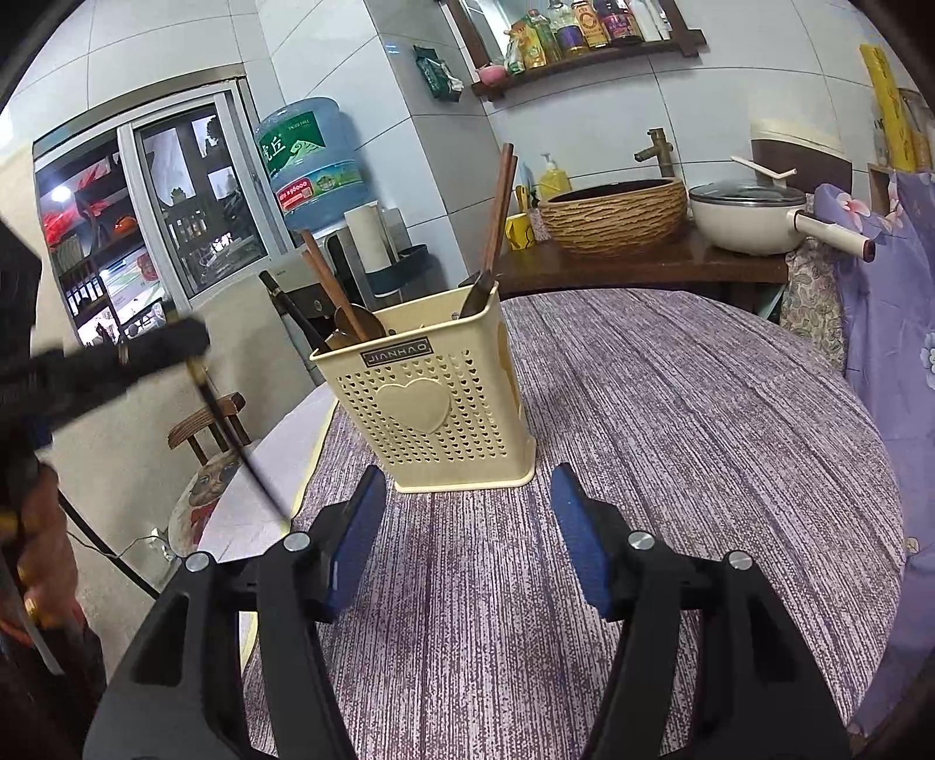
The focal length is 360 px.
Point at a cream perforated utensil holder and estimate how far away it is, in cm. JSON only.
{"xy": [430, 394], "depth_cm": 24.9}
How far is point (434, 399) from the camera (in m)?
0.250
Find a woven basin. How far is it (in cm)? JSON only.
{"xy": [621, 214], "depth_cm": 62.9}
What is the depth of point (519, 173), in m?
1.073
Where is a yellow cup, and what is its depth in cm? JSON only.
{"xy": [518, 230], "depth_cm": 103.0}
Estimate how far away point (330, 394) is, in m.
0.560
